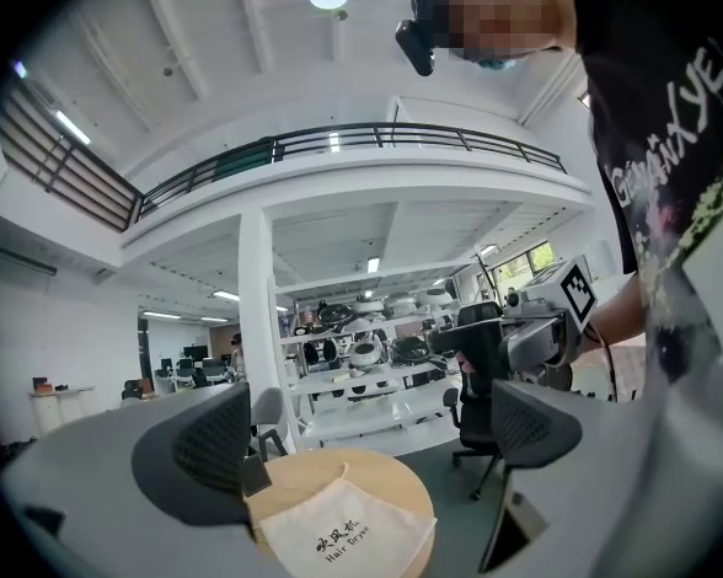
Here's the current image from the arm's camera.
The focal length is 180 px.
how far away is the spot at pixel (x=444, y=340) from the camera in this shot Its depth is about 24.3 centimeters.
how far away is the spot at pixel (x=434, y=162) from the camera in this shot Its depth is about 164.8 centimeters.
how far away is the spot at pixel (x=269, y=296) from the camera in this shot Its depth is about 150.8 centimeters.
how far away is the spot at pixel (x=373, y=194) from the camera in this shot Its depth is about 168.6 centimeters.
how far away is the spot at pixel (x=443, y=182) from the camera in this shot Its depth is about 163.2 centimeters.
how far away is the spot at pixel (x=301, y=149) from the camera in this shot Its depth is about 201.7 centimeters.
